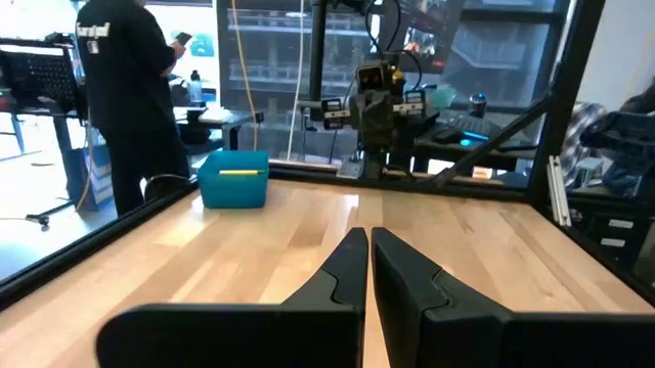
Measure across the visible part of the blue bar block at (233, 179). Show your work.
Real span: about 11.8 cm
Edges: (199, 179), (267, 179)
Span in pixels = 267 - 199 = 68 px
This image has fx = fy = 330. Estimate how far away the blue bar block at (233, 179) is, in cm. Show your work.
Depth = focal length * real span / span in pixels = 330 * 11.8 / 68 = 57.3 cm
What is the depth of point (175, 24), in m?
3.364
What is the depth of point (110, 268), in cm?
40.6
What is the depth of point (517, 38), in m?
3.214
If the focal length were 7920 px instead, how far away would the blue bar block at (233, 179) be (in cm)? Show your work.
Depth = focal length * real span / span in pixels = 7920 * 11.8 / 68 = 1374.4 cm
